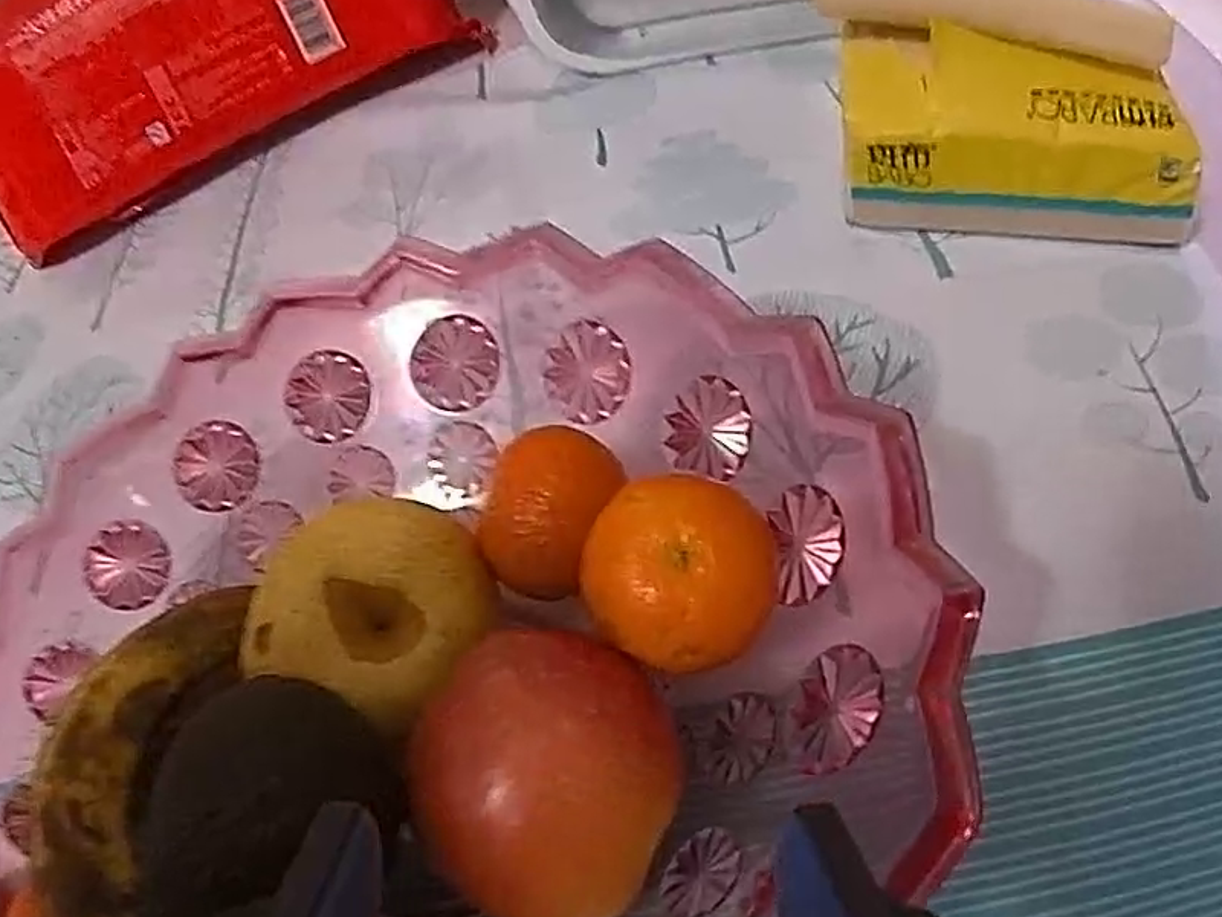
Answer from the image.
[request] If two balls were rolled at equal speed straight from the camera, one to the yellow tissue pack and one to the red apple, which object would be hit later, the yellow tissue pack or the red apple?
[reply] The yellow tissue pack
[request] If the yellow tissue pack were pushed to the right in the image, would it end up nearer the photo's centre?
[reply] No
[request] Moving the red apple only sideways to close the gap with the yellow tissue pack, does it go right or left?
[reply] Right
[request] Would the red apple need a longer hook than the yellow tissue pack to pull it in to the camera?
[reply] No
